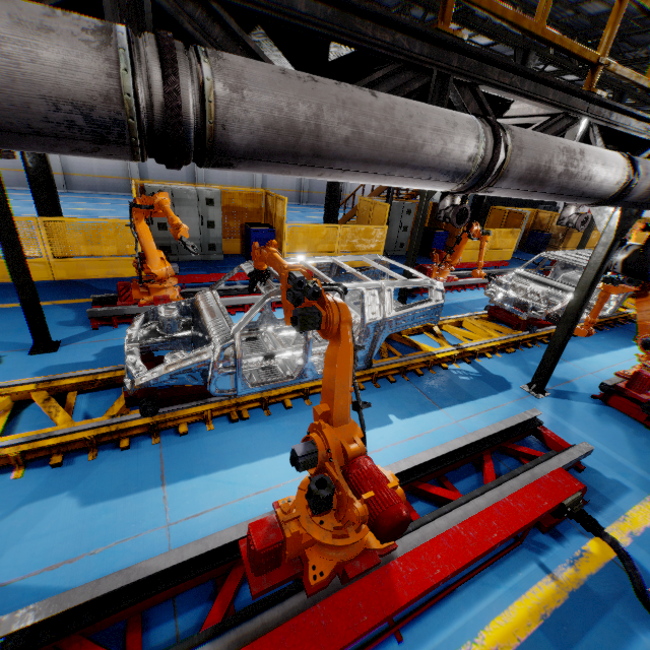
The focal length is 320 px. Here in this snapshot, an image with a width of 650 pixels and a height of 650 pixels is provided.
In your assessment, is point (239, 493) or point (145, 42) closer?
point (145, 42)

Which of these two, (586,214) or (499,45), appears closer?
(586,214)

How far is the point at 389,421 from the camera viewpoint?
482cm

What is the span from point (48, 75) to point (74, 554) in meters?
3.60

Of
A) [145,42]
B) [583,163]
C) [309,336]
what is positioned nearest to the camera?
[145,42]

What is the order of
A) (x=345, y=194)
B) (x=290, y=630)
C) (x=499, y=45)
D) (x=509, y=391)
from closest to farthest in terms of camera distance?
1. (x=290, y=630)
2. (x=509, y=391)
3. (x=499, y=45)
4. (x=345, y=194)

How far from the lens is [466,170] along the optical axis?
85.7 inches

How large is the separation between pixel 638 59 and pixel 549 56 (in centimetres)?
306

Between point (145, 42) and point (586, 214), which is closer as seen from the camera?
point (145, 42)

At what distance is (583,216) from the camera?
1077 cm

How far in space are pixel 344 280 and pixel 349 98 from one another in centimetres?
472

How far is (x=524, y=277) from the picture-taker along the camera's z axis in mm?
8453

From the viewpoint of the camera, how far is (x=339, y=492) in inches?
98.4

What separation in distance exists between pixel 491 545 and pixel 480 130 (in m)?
3.20

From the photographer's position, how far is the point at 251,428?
14.5 ft

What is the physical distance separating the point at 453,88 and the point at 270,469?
4.12 meters

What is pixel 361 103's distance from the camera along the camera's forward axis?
1.70m

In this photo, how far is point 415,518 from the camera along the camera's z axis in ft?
11.3

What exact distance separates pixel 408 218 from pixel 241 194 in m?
6.98

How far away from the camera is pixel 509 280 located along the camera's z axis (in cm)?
867

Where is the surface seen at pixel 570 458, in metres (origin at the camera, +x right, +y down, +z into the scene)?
(3.04, 1.65, 4.03)

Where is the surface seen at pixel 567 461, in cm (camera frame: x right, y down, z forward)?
(297, 167, 398)

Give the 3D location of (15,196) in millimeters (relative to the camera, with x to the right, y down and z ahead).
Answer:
(-16072, -6677, 16891)
